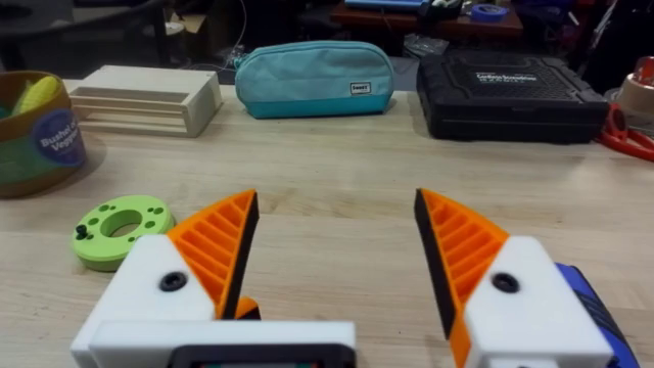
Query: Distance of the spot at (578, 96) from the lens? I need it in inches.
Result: Depth: 19.1 in.
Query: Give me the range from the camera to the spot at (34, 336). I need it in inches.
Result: The spot at (34, 336) sits about 11.6 in away.
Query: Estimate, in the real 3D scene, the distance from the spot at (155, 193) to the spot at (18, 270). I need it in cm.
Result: They're about 13.9 cm apart.
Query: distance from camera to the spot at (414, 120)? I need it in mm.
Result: The depth is 561 mm.
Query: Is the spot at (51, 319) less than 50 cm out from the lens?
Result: yes
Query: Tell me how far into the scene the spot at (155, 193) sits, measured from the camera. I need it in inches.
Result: The camera is 16.9 in from the spot at (155, 193).
